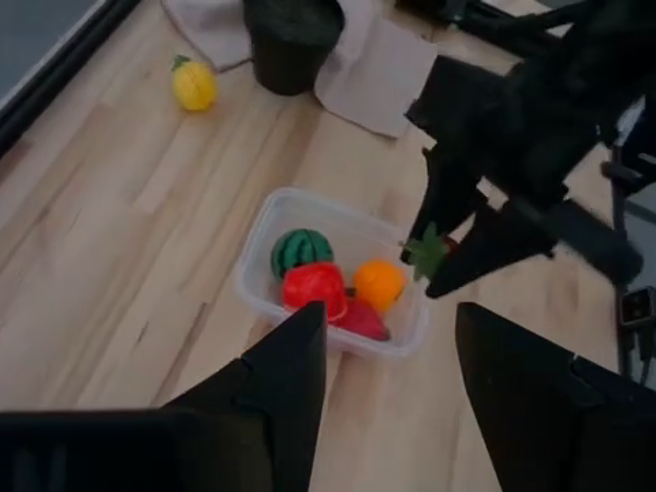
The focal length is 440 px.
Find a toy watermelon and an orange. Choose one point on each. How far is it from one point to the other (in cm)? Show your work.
Toy watermelon: pixel (302, 253), depth ≈ 41.7 cm
Orange: pixel (380, 282), depth ≈ 44.0 cm
Gap across the image ≈ 8.0 cm
Depth gap = 44.0 - 41.7 = 2.3 cm
Distance = √(gap across the image² + depth gap²) = √(8.0² + 2.3²) = 8.3 cm
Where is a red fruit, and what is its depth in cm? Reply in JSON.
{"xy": [312, 289], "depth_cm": 38.0}
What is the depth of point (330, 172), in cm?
54.2
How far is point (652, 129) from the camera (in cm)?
79.7
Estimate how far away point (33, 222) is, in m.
0.421
